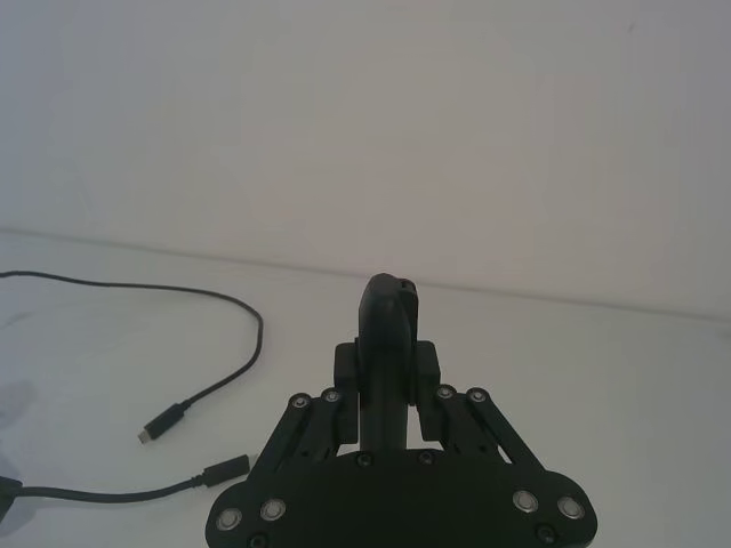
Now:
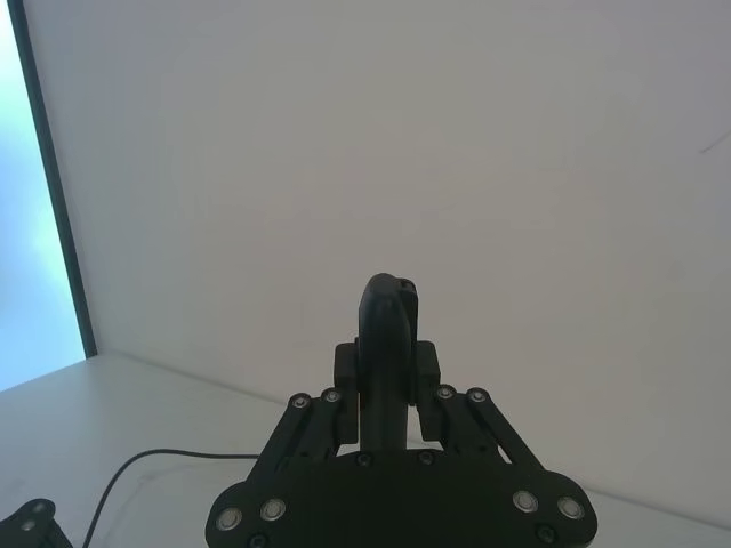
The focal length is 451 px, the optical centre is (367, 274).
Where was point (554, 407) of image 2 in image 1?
[437, 214]
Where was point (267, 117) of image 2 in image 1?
out of view
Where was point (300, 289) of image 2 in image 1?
[180, 116]
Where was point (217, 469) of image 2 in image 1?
[103, 301]
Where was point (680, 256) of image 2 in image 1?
[547, 52]
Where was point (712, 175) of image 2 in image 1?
out of view
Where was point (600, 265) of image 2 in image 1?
[479, 65]
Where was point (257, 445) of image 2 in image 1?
[146, 280]
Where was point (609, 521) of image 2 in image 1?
[480, 303]
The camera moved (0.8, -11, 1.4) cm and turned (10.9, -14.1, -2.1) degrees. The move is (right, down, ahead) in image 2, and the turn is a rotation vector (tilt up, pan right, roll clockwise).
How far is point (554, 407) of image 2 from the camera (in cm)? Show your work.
Match in image 1: (437, 214)
Lens distortion: small
With the camera's turn undone = (437, 214) rotated by (-10.9, 14.1, 2.1) degrees = (558, 304)
Disparity in y = 304 − 407 = -103 px
Pixels from centre = 304 − 274 = 30 px
Depth = (focal length × move down − pixels from centre × move ahead) ÷ disparity = (451 × (-11) − 30 × 1.4) ÷ (-103) = (-4961 − 42) ÷ (-103) = -5003 ÷ (-103) = 48.6 cm
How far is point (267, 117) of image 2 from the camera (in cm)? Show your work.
Match in image 1: out of view, so can't triangulate
Depth ≈ 56.1 cm
